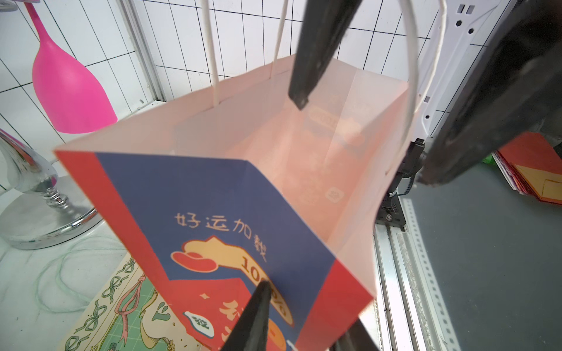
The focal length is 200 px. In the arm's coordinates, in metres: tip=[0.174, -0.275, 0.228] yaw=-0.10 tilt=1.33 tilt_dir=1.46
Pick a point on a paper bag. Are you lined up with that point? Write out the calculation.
Paper bag: pixel (237, 193)
Spot straight below the gripper: (291, 287)
Gap right in the picture ≈ -0.025 m
Gap up in the picture ≈ 0.019 m
Picture right, in the arm's axes = (cos(yaw), sin(yaw)) = (cos(-0.10), sin(-0.10)) = (0.995, -0.100)
Picture up, in the arm's axes = (-sin(yaw), cos(yaw)) = (0.100, 0.995)
Move = gap right · picture right + gap up · picture up = -0.025 · (0.995, -0.100) + 0.019 · (0.100, 0.995) = (-0.023, 0.021) m
New position = tip + move = (0.174, -0.275) + (-0.023, 0.021) = (0.151, -0.254) m
Distance to move = √((-0.023)² + 0.021²) = 0.031 m
Lined up (within 0.02 m)? 0.031 ≥ 0.02, so no
